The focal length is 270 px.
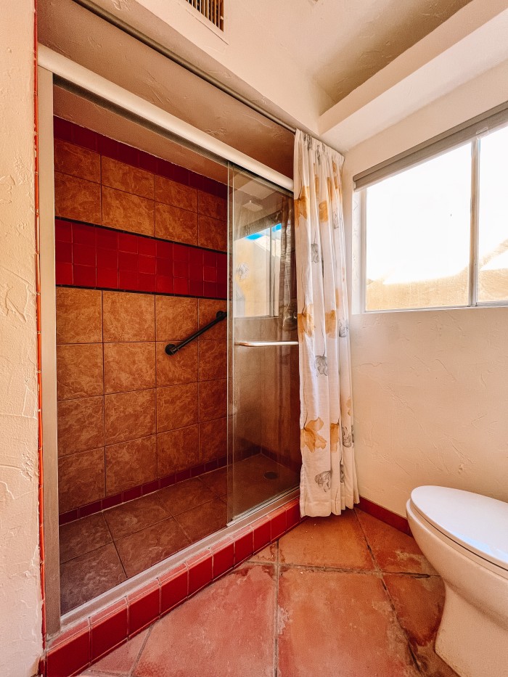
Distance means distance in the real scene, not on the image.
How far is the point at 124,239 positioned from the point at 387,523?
7.25 ft

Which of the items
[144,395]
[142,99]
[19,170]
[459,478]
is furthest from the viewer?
[144,395]

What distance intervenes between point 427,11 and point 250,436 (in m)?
2.02

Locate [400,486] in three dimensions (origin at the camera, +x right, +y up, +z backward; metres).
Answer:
(0.76, -0.77, -1.39)

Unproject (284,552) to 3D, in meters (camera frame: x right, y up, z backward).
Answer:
(0.15, -1.01, -1.27)

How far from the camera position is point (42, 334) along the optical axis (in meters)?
0.78

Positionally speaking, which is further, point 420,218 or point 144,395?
point 144,395

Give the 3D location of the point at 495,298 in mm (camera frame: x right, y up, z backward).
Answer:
(1021, 169, -1139)

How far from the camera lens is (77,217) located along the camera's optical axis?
149 cm

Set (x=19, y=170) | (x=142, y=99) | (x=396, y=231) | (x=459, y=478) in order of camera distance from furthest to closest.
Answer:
(x=396, y=231) > (x=459, y=478) > (x=142, y=99) > (x=19, y=170)

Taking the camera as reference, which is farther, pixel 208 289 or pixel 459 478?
pixel 208 289

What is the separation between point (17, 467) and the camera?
72cm

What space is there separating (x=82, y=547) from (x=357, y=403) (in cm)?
158

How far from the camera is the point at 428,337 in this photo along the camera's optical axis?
4.19 ft

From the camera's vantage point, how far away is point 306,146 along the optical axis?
4.55 feet

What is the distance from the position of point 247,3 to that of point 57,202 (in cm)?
124

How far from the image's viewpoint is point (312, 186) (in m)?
1.40

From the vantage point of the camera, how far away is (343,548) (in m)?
1.30

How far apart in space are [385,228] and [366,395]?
93 centimetres

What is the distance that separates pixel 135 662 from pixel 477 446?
1470 millimetres

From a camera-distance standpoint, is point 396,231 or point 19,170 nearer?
point 19,170

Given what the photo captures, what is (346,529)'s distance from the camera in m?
1.42

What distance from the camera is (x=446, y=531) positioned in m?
0.82
